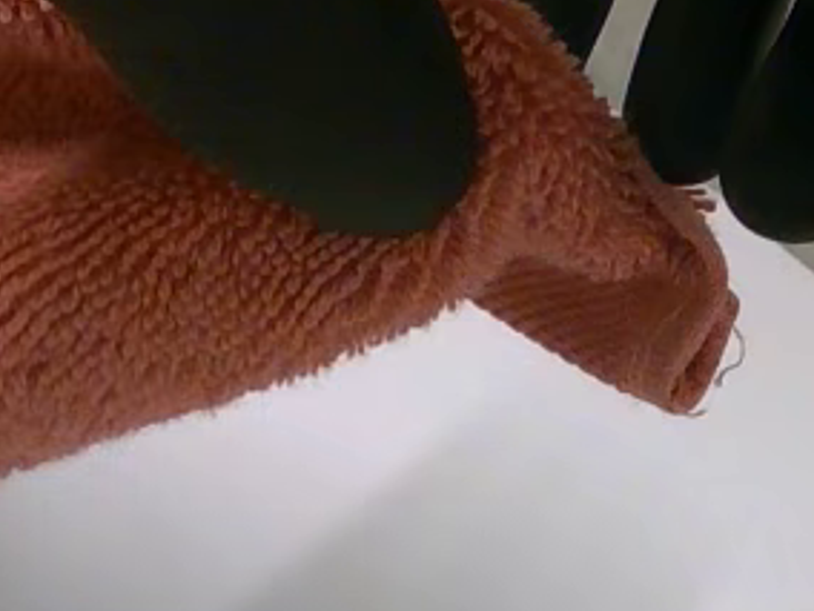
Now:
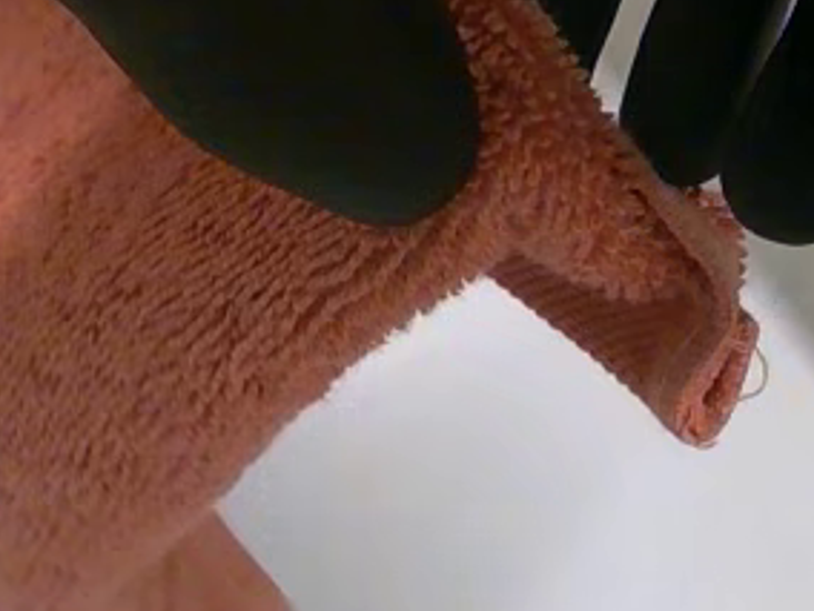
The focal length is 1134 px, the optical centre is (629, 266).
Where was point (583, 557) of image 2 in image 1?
out of view
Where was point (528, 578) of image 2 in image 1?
out of view
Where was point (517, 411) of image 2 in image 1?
[641, 462]
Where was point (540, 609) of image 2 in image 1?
out of view
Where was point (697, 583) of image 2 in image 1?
out of view
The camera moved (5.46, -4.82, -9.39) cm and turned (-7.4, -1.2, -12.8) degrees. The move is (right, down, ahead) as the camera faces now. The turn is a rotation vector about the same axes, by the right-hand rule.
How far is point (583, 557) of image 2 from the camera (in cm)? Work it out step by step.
In image 1: out of view, so can't triangulate
Estimated depth: about 49.6 cm
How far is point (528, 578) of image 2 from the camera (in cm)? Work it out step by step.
In image 1: out of view, so can't triangulate
Estimated depth: about 46.5 cm
